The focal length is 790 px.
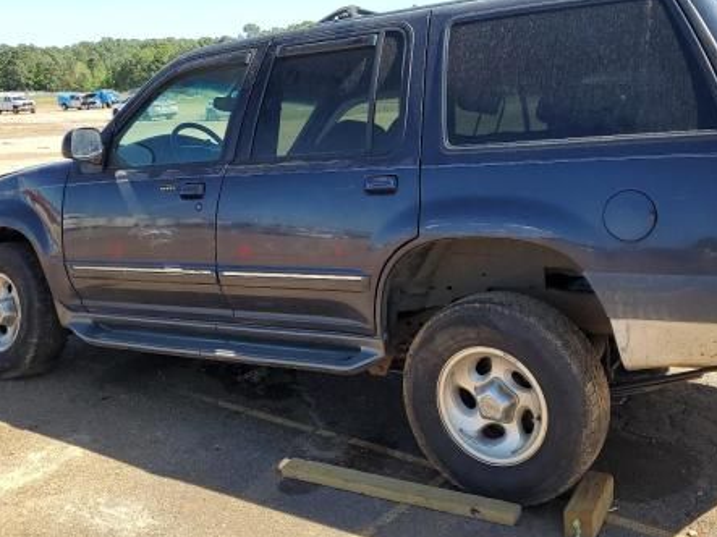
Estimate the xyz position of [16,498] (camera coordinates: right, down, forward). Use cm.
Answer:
(-147, 100, 358)

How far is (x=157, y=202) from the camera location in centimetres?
411

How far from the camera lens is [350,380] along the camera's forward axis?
4.74 m

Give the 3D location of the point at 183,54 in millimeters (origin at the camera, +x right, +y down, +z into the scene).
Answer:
(-941, -1159, 4265)

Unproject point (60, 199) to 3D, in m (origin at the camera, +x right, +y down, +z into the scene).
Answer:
(-1.70, -0.40, 4.61)

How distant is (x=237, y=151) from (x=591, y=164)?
182 cm

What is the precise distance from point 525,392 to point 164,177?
2180 mm

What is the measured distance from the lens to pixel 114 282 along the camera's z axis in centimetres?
443

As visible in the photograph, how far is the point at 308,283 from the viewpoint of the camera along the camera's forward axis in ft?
11.8

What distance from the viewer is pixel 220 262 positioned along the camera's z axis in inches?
153

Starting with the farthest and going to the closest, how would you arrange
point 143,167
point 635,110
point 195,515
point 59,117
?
point 59,117 → point 143,167 → point 195,515 → point 635,110

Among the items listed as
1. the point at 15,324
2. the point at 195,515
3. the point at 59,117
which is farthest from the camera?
the point at 59,117

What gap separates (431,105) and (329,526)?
174cm

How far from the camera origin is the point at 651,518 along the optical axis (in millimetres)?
3012

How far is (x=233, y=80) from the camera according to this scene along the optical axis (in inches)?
159

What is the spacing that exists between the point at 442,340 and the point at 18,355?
9.89 feet

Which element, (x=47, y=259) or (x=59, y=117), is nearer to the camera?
(x=47, y=259)

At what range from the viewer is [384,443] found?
3.84 metres

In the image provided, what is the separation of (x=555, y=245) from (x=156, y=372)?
313cm

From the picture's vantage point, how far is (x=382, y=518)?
319 centimetres

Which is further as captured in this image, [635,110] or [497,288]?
[497,288]

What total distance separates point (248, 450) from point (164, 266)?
103 cm

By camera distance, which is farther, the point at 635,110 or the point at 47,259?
the point at 47,259
